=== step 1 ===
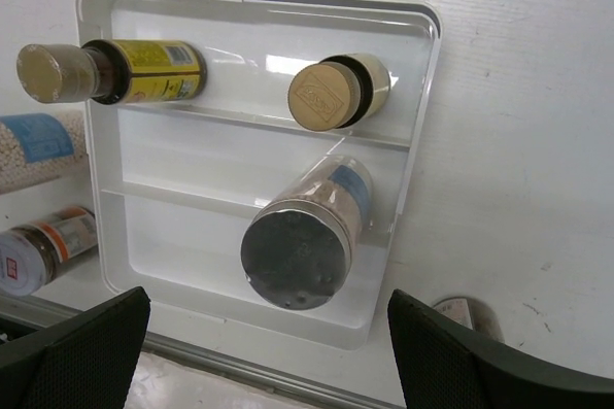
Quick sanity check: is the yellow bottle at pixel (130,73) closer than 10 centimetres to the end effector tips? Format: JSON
{"answer": false}
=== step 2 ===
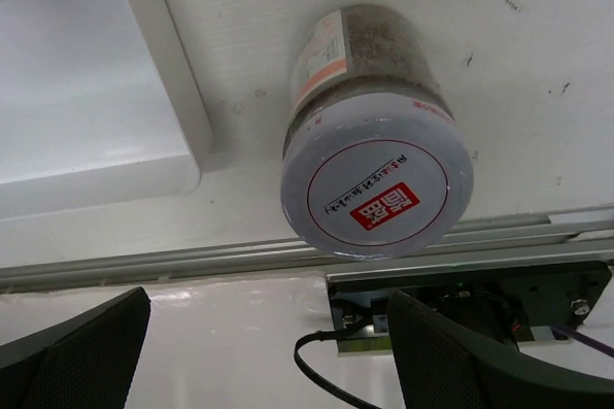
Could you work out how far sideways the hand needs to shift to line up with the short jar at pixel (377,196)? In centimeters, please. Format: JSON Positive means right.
{"right_cm": 3.6}
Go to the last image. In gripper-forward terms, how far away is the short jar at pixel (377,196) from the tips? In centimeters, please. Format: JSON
{"answer_cm": 1.4}
